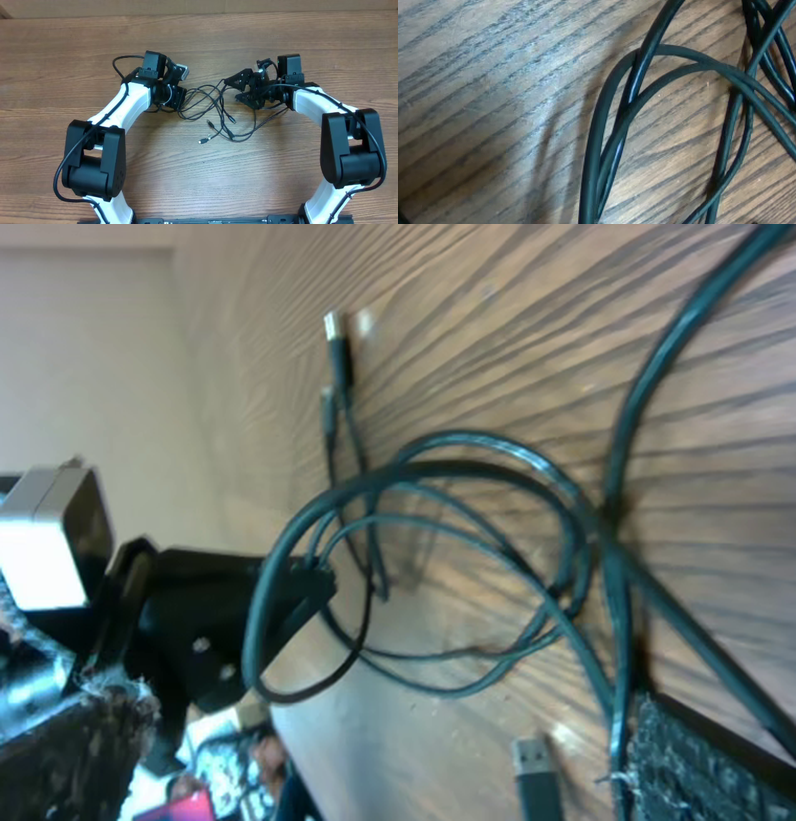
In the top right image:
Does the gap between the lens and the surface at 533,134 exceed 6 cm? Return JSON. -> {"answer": true}
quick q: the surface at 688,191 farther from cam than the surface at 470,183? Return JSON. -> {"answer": true}
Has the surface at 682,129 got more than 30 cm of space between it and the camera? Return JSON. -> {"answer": false}
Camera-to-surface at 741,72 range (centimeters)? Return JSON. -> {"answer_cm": 15.9}
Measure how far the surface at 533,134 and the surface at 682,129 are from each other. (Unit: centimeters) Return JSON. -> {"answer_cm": 6.8}
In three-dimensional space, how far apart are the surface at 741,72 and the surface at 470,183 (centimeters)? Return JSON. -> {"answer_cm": 12.8}
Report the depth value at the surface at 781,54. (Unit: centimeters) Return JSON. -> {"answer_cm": 17.2}
